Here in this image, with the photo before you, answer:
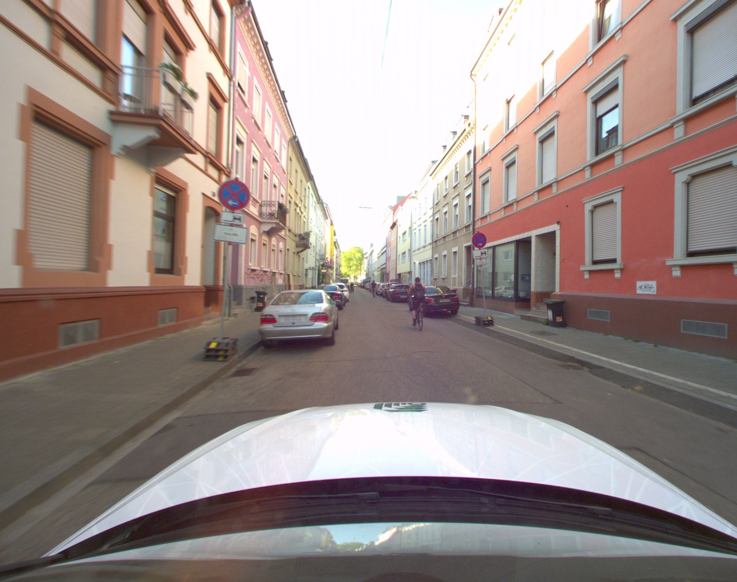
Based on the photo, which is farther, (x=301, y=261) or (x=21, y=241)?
(x=301, y=261)

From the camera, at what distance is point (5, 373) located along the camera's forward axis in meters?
4.70

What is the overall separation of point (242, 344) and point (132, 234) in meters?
3.20

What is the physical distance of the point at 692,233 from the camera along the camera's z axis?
6577mm

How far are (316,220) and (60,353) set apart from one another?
38.6m

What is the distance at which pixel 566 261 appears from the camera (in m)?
10.6

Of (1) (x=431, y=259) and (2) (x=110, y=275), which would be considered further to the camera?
(1) (x=431, y=259)

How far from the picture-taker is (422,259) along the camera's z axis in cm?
3315

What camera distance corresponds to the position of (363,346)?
796 cm

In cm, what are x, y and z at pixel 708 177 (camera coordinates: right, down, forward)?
(727, -239, 623)

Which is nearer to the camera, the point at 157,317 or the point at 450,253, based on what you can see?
the point at 157,317

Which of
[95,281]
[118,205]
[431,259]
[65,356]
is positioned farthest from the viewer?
[431,259]

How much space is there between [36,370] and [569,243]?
13061mm

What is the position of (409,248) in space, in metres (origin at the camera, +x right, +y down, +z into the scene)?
(5.27, -5.20, 39.77)

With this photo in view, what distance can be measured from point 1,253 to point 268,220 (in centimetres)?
1428

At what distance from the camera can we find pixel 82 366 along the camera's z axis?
5.69 metres

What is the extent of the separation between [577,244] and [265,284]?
14875 mm

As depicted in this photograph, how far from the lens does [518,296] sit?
14.3 metres

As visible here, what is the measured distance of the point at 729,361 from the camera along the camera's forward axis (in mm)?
5537

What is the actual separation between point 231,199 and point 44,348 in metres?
3.50

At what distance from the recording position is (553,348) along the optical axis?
752 centimetres

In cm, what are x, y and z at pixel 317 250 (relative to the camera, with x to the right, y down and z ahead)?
(-682, -564, 4561)

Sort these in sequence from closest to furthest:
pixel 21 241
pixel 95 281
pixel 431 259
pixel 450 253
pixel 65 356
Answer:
1. pixel 21 241
2. pixel 65 356
3. pixel 95 281
4. pixel 450 253
5. pixel 431 259
